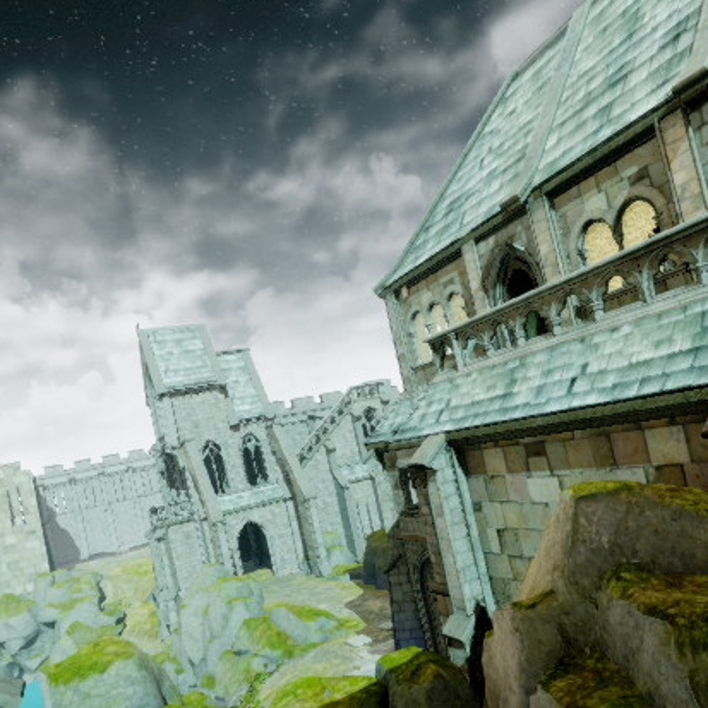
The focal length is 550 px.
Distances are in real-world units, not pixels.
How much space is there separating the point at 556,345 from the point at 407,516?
10.0 metres

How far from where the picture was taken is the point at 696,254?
9.89m

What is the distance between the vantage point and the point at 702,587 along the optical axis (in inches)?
270

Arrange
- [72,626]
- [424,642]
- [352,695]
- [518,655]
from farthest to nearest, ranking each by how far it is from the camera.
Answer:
[72,626] → [424,642] → [352,695] → [518,655]

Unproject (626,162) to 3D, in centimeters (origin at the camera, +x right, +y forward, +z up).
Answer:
(582, 1336, 402)

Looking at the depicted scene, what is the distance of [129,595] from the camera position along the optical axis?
163 feet

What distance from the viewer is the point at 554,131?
1598 cm

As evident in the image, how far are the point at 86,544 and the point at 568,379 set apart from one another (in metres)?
70.1

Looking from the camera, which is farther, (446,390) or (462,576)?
(446,390)

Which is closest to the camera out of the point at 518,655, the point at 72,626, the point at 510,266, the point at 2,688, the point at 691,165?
the point at 2,688

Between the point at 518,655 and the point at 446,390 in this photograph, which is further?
the point at 446,390

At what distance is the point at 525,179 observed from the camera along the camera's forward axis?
1530 centimetres

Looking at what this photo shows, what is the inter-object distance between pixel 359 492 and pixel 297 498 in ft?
24.7

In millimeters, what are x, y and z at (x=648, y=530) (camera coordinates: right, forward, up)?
(3887, 7513, -2409)

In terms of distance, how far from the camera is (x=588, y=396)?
10324mm

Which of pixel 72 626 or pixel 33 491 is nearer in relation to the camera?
pixel 72 626

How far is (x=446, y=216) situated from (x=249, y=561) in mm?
40074

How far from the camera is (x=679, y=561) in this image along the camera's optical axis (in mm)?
7288

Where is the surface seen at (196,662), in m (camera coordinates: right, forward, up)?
(-9.77, 30.88, -19.15)

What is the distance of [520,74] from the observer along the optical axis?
2059cm

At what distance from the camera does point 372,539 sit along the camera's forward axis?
113 feet

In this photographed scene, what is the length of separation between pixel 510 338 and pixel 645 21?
7.88 m

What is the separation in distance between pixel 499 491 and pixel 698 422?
4.65 m
